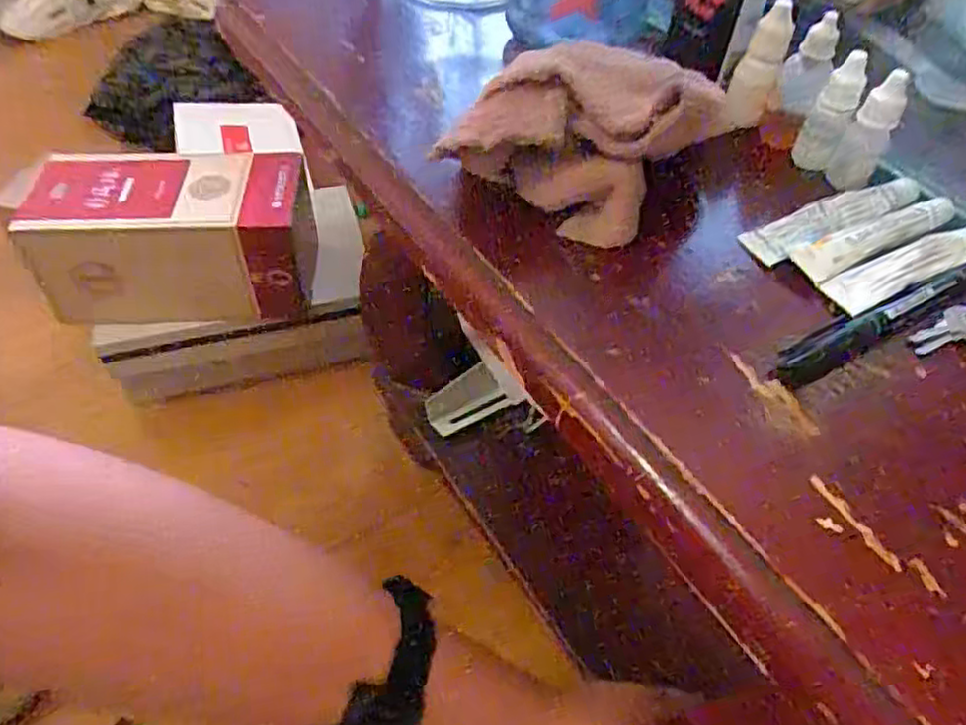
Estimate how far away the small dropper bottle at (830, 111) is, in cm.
36.5
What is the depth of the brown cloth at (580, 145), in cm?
33.3
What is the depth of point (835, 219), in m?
0.34
